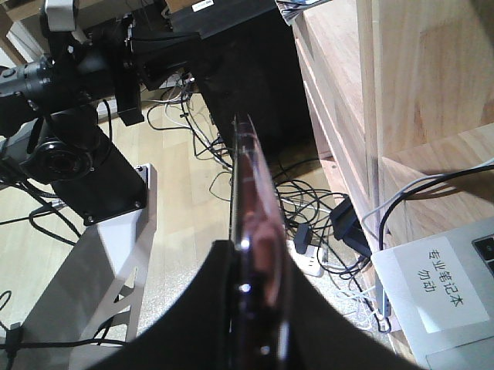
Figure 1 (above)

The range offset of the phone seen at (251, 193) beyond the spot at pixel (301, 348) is 0.038 meters.
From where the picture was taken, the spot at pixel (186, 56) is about 0.405 meters away.
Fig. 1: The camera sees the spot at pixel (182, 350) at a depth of 0.061 meters.
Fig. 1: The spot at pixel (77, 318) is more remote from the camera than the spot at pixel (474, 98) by 0.063 meters.
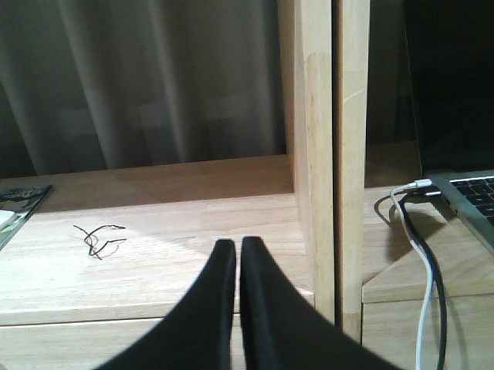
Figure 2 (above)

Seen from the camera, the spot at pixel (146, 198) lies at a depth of 0.526 meters.
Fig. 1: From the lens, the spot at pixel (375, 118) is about 0.428 meters away.
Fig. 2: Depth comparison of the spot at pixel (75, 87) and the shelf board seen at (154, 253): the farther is the spot at pixel (75, 87).
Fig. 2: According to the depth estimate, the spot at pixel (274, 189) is 0.510 meters from the camera.
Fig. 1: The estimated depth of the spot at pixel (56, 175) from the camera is 0.388 meters.
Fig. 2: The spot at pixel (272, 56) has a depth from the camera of 0.617 meters.
